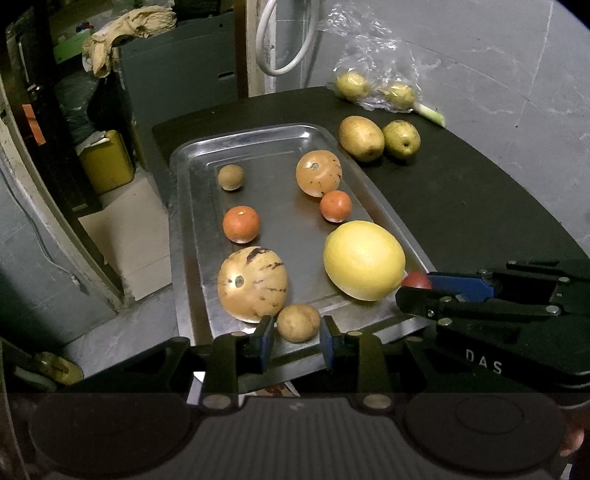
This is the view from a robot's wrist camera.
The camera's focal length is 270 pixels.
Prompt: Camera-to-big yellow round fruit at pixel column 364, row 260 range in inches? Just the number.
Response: 6.8

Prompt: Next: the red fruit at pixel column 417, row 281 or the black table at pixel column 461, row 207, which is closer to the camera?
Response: red fruit

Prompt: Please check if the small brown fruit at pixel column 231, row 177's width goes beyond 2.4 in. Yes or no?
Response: no

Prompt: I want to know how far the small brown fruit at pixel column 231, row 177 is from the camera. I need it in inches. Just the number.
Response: 10.4

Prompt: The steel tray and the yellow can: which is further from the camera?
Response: yellow can

